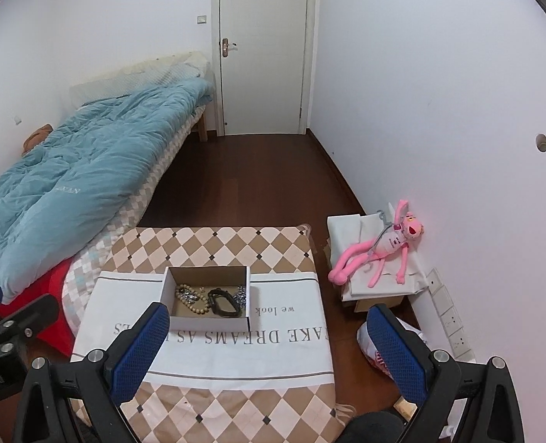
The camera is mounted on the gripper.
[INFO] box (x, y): (208, 321)
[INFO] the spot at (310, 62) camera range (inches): 76
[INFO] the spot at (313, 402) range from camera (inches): 13
